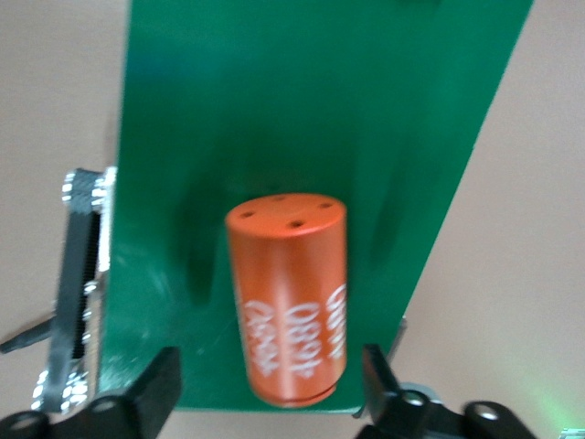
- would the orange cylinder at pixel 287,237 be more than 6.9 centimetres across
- no
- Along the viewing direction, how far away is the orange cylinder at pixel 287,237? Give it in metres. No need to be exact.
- 0.12 metres
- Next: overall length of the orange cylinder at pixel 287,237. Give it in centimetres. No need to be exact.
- 9 centimetres
